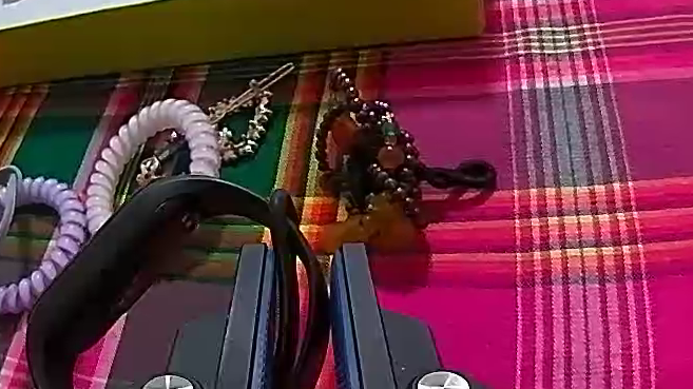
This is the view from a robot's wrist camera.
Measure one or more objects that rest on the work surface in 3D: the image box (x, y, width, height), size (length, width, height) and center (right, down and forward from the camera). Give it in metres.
- dark beaded bracelet: [314, 69, 183, 153], [0.068, 0.036, 0.026], [0.005, -0.018, 0.180] m

